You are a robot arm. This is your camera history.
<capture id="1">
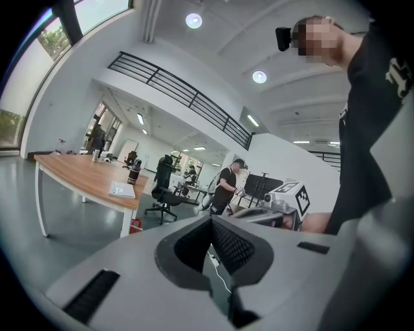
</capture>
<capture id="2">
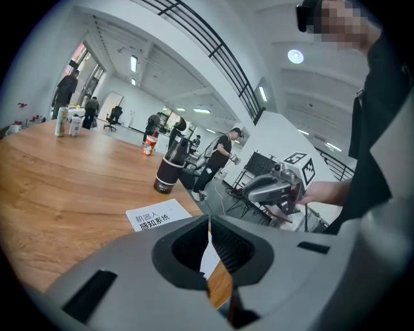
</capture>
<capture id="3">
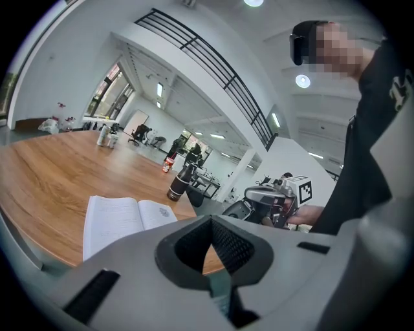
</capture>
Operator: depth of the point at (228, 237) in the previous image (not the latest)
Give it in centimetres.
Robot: 7 centimetres
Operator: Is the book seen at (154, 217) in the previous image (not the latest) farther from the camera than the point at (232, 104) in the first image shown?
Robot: no
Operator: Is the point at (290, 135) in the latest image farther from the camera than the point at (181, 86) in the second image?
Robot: yes
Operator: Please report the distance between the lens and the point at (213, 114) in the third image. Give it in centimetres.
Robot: 344 centimetres
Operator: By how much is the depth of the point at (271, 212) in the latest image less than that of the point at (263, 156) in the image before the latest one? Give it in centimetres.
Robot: 274 centimetres
